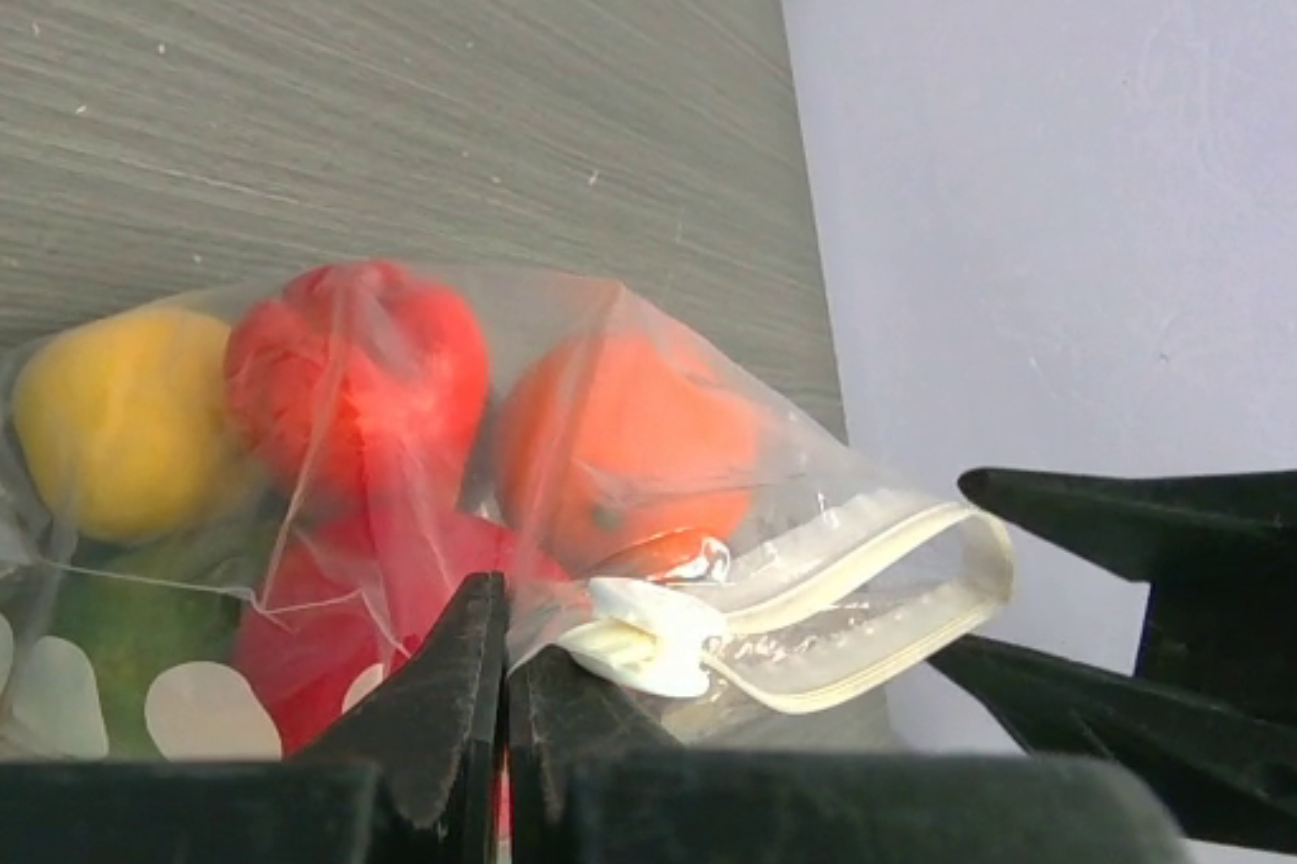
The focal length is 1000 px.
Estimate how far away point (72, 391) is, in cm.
24.0
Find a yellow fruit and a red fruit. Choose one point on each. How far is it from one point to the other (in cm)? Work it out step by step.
Yellow fruit: pixel (127, 442), depth ≈ 23.8 cm
Red fruit: pixel (358, 373), depth ≈ 23.0 cm
Difference in the image plane ≈ 5.9 cm
Depth difference = 23.8 - 23.0 = 0.8 cm
Total distance = √(difference in the image plane² + depth difference²) = √(5.9² + 0.8²) = 6.0 cm
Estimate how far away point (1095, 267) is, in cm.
71.5
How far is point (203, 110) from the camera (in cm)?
33.2
